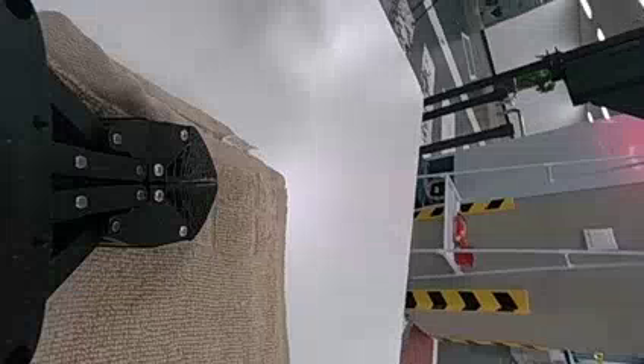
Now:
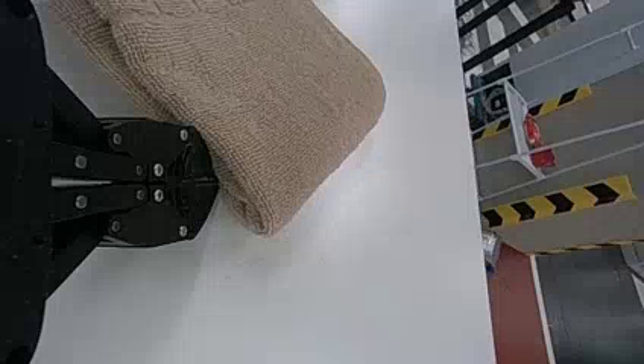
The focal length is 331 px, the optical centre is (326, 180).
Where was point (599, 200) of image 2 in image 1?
[501, 308]
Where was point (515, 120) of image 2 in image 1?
[448, 215]
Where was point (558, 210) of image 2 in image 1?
[466, 307]
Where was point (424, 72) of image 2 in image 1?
[376, 220]
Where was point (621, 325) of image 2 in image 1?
out of view
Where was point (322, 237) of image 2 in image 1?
out of view
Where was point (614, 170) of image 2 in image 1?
[518, 284]
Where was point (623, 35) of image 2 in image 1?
[544, 168]
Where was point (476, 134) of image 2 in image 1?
[411, 213]
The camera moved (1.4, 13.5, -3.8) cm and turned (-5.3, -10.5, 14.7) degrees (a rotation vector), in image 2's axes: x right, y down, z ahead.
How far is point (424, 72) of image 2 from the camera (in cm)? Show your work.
Same point in image 1: (376, 220)
Lens distortion: small
Without the rotation = (376, 220) rotated by (5.3, 10.5, -14.7) degrees = (445, 168)
Shift in y = 168 − 72 = 96 px
Pixels from centre = 168 − 180 = -12 px
Depth = (focal length × move down − pixels from centre × move ahead) ÷ shift = (331 × 13.5 − (-12) × (-3.8)) ÷ 96 = (4468.5 − 45.6) ÷ 96 = 4422.9 ÷ 96 = 46.1 cm
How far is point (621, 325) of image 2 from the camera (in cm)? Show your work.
Same point in image 1: out of view, so can't triangulate
Depth ≈ 366.2 cm
